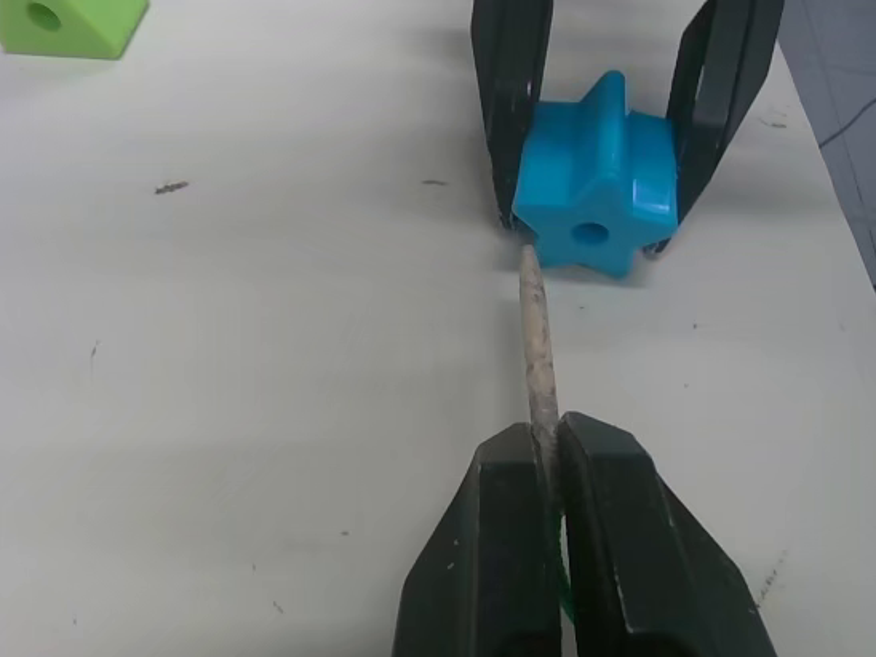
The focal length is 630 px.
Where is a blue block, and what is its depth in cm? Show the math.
Location: (597, 199)
Opposite edges: (595, 85), (595, 269)
Size in the image = 269 - 85 = 184 px
True size: about 3.9 cm
Distance = focal length * true size / size in the image = 630 * 3.9 / 184 = 13.4 cm
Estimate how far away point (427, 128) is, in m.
0.165
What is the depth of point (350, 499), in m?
0.115
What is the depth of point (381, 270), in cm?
14.1
